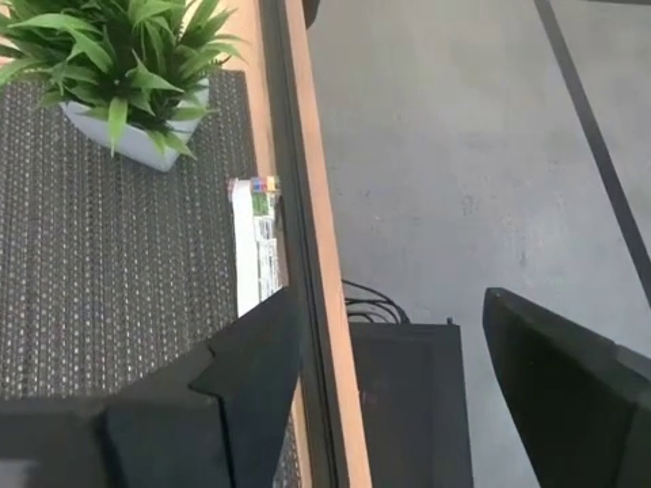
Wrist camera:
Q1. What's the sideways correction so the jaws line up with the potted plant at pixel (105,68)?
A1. 13.4 centimeters left

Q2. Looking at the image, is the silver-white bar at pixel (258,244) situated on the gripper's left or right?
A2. Left

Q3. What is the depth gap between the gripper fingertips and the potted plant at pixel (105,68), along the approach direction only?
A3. 14.0 centimeters

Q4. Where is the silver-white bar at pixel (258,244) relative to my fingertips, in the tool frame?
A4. 7.3 centimeters left; 5.0 centimeters down; 18.5 centimeters forward

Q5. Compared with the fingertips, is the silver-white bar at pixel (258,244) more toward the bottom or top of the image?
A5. Top

